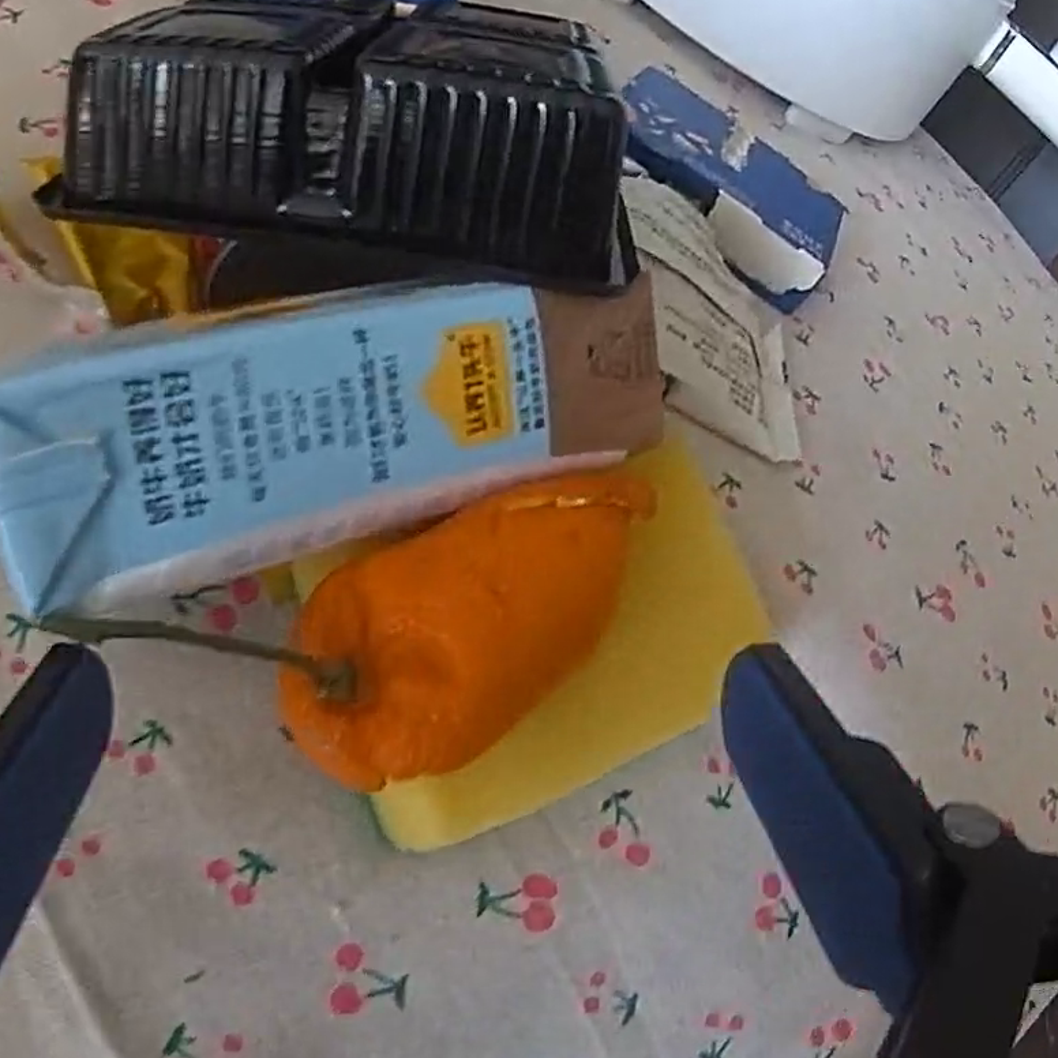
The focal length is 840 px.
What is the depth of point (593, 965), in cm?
14.2
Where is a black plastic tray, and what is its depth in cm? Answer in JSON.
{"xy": [342, 134], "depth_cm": 12.8}
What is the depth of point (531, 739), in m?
0.135
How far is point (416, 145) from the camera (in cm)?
12.5
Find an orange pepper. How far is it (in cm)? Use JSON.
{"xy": [451, 638], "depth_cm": 11.8}
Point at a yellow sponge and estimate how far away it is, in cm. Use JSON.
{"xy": [670, 611], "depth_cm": 15.5}
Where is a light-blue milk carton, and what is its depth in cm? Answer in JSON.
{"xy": [261, 434], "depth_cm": 11.7}
